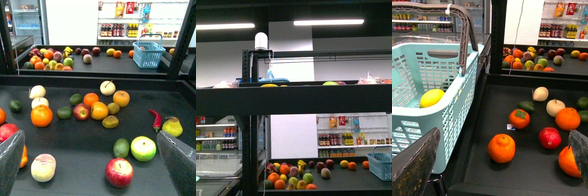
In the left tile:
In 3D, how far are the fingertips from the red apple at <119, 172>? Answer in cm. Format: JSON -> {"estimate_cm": 44.0}
